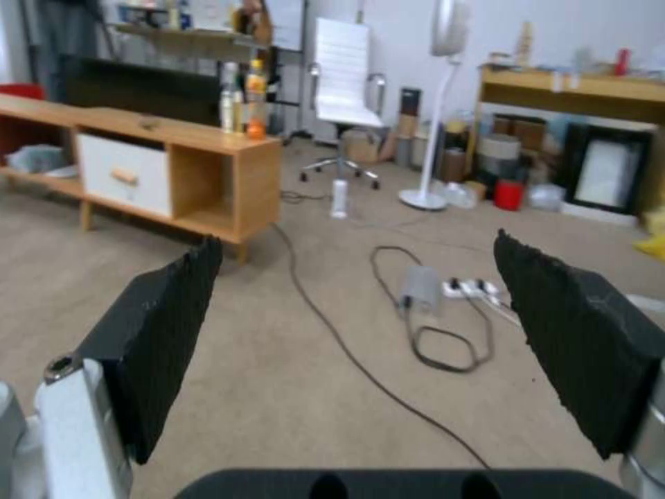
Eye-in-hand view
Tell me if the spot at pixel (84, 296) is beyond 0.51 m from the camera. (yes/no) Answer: Yes
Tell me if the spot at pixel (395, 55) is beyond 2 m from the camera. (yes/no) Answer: Yes
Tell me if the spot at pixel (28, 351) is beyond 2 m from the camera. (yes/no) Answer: No
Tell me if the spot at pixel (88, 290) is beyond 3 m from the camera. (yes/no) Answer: No
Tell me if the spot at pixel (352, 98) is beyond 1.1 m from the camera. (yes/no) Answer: Yes
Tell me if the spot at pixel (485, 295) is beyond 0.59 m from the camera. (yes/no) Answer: Yes
